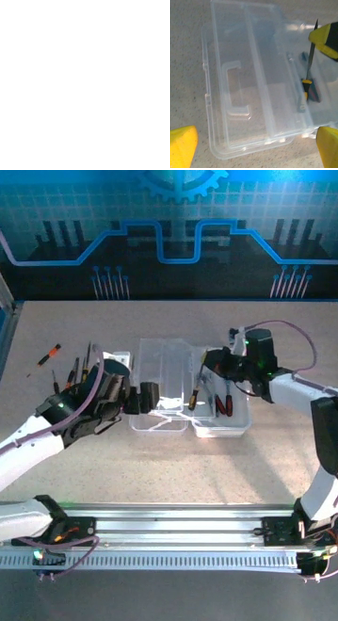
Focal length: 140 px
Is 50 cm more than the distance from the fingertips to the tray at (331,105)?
Yes

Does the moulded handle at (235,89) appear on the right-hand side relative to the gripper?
No

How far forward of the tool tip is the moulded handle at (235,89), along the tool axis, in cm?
20.4 cm

